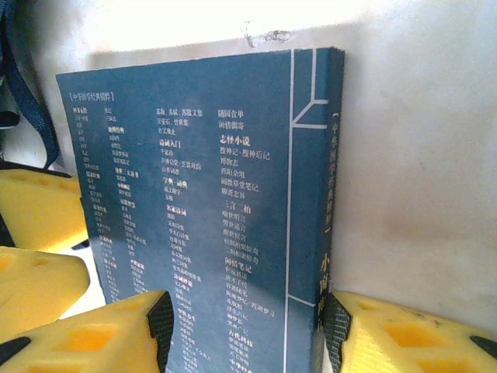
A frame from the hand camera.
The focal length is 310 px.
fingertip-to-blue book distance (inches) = 1.9
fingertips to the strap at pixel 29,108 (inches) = 7.8
